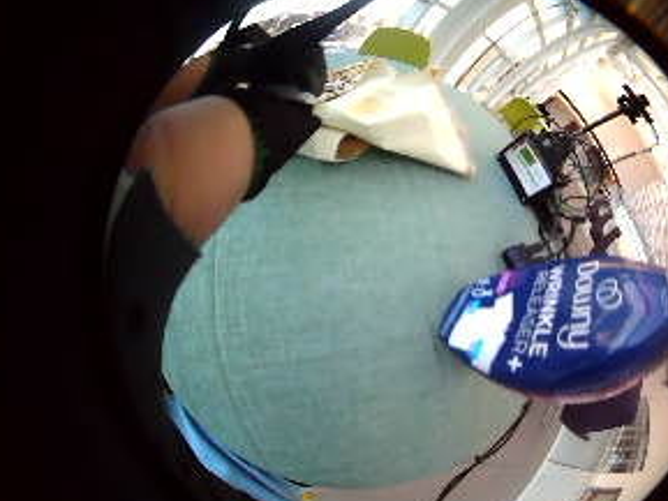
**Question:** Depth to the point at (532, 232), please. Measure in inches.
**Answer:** Its depth is about 8.4 in.

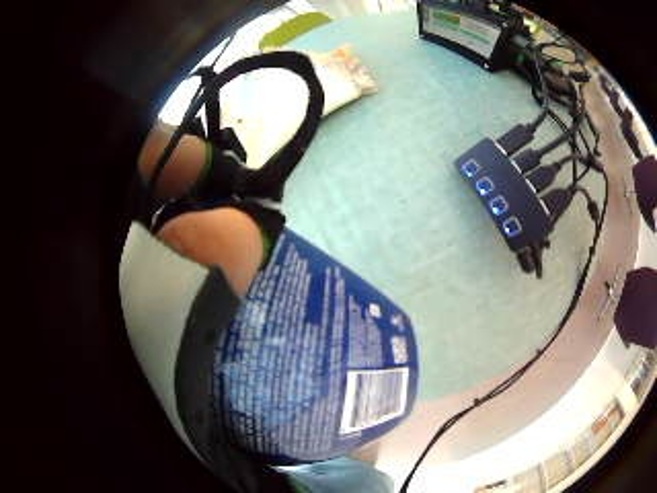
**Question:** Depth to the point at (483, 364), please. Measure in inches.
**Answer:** Its depth is about 5.9 in.

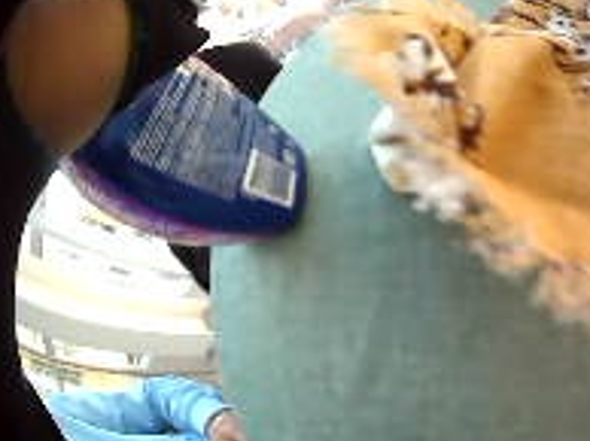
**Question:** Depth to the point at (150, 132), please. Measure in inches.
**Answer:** Its depth is about 4.3 in.

